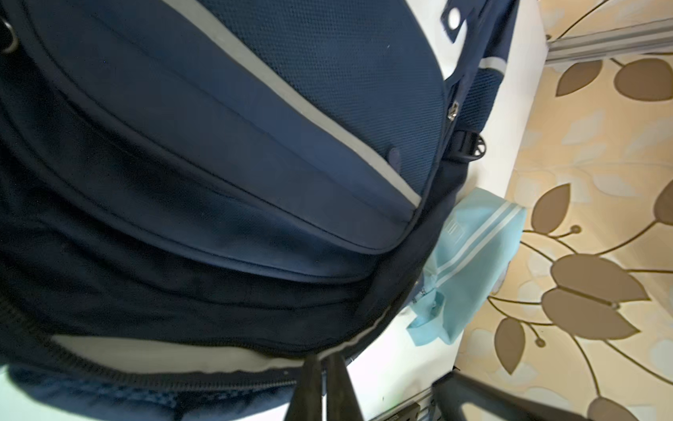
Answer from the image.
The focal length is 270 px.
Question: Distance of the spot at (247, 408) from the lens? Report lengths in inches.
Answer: roughly 5.1in

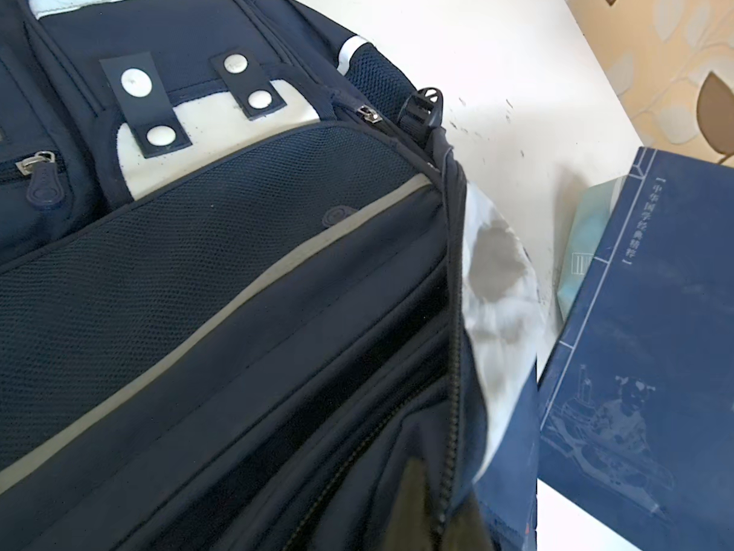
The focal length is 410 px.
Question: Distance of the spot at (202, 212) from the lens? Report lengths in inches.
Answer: roughly 8.8in

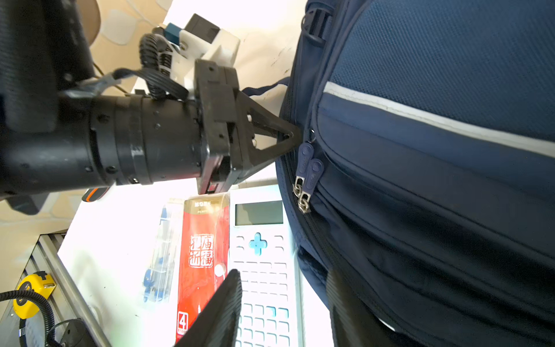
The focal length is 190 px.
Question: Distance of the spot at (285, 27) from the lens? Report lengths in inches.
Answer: roughly 10.8in

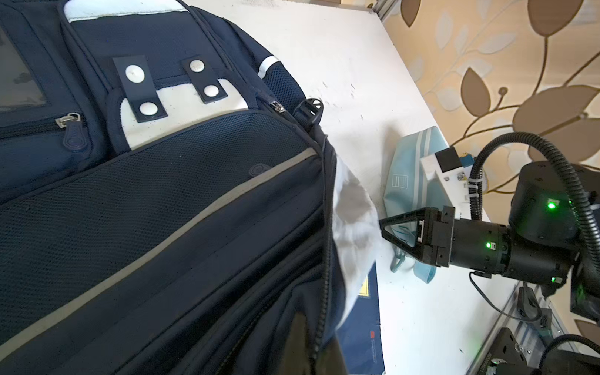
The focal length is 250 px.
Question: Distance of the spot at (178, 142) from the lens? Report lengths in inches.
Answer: roughly 8.8in

